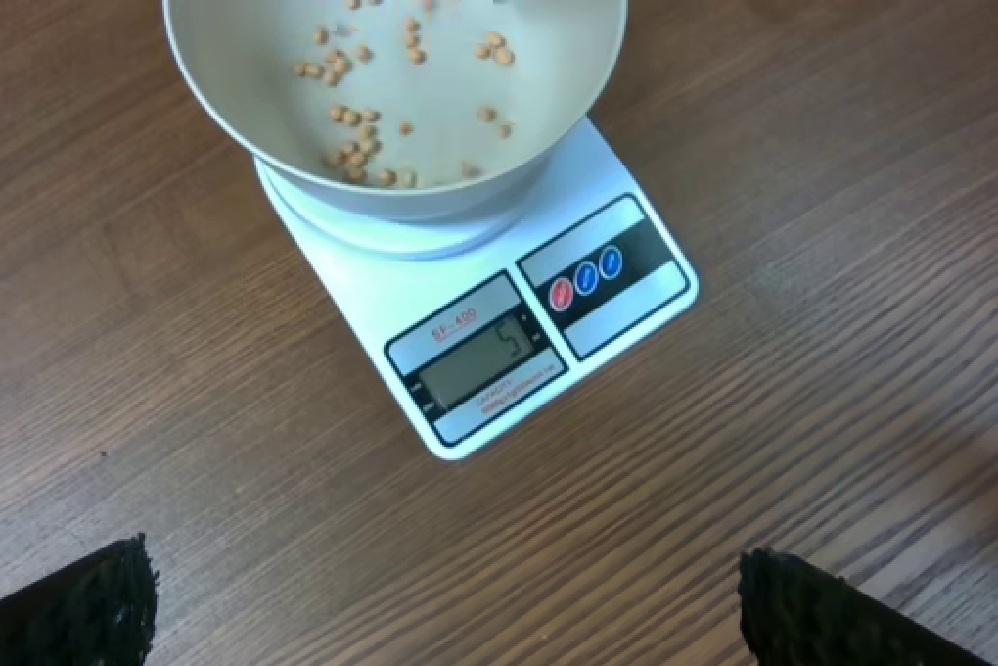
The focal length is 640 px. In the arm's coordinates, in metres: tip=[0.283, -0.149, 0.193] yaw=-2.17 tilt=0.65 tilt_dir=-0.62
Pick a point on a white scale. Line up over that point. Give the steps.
White scale: at (490, 312)
Spot straight below the gripper: (451, 511)
Gap right in the image ≈ 0.016 m
Gap up in the image ≈ 0.090 m
Image right, in the arm's axes = (cos(yaw), sin(yaw)) = (cos(-2.17), sin(-2.17)) = (-0.564, -0.826)
Image up, in the arm's axes = (-sin(yaw), cos(yaw)) = (0.826, -0.564)
Move = gap right * image right + gap up * image up = 0.016 * (-0.564, -0.826) + 0.090 * (0.826, -0.564) = (0.065, -0.064) m
Target = tip + move = (0.283, -0.149) + (0.065, -0.064) = (0.348, -0.213) m
Length of the move = sqrt(0.065^2 + (-0.064)^2) = 0.091 m
Already lined up (within 0.02 m)? 0.091 >= 0.02, so no
